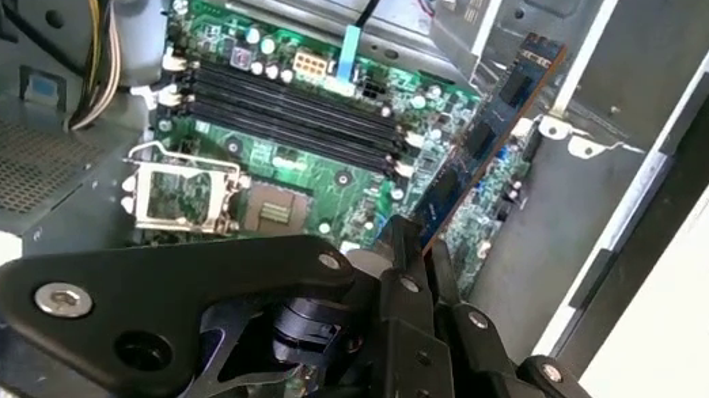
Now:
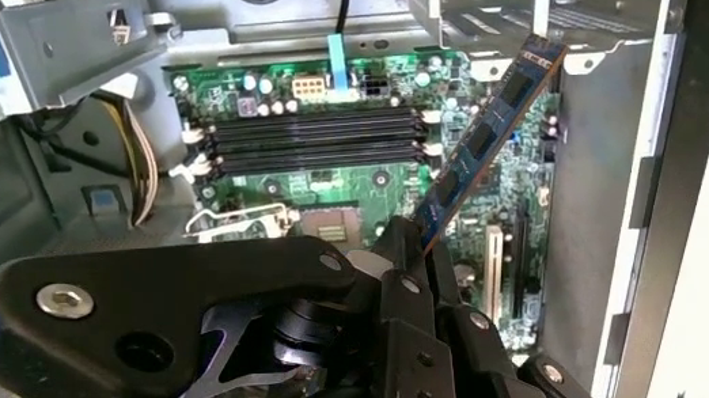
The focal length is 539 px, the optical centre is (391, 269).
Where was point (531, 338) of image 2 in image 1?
hidden
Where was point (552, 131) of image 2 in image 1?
[513, 194]
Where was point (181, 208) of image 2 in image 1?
[128, 130]
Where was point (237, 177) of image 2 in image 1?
[201, 122]
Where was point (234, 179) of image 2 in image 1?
[197, 123]
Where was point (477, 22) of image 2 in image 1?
[491, 74]
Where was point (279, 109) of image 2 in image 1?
[272, 73]
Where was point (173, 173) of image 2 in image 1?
[134, 91]
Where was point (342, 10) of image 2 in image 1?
[369, 7]
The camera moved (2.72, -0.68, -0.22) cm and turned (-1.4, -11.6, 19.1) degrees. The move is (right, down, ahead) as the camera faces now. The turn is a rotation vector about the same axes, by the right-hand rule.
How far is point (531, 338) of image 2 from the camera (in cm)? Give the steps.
In image 1: hidden, so can't triangulate
Depth ≈ 44.9 cm
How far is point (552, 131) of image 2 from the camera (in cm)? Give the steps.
In image 1: (513, 194)
Lens distortion: small
Corrected for the turn = (513, 194) rotated by (1.4, 11.6, -19.1) degrees = (597, 118)
Shift in x = 597 - 552 = 45 px
Pixels from centre = 597 - 391 = 206 px
Depth = (focal length × move right - pixels from centre × move ahead) / shift = (539 × 2.72 - 206 × (-0.22)) / 45 = (1466.08 - (-45.32)) / 45 = 1511.4 / 45 = 33.6 cm
